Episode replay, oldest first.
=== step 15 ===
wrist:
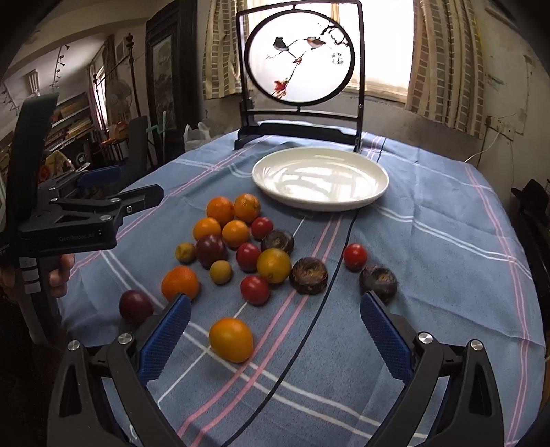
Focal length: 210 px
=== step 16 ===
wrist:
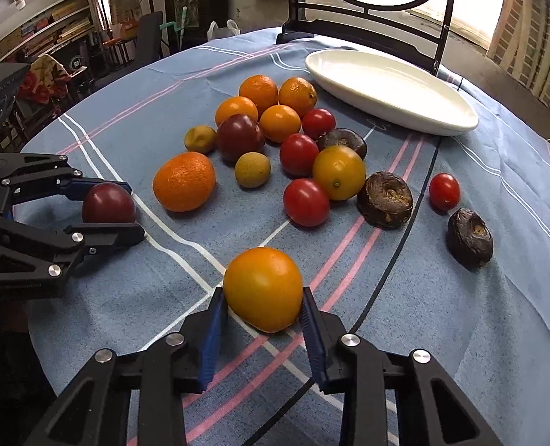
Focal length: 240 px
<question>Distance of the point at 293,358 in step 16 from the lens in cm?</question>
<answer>10.6 cm</answer>
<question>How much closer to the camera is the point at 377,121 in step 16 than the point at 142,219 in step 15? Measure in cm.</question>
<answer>9.8 cm</answer>
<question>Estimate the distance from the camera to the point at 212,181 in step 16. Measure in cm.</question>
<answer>15.4 cm</answer>
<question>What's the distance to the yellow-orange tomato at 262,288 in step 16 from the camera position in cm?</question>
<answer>9.9 cm</answer>
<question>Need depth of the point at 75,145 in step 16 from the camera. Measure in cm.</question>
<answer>22.2 cm</answer>
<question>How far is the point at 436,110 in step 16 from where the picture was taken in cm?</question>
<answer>26.6 cm</answer>
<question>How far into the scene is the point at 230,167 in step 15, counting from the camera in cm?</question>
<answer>44.5 cm</answer>
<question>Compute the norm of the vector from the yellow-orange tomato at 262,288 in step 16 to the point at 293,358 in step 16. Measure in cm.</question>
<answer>4.2 cm</answer>
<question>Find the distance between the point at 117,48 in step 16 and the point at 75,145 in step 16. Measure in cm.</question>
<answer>343.2 cm</answer>
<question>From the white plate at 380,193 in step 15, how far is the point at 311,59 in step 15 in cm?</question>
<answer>40.2 cm</answer>
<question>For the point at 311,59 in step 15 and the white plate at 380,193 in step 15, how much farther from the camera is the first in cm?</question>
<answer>10.5 cm</answer>
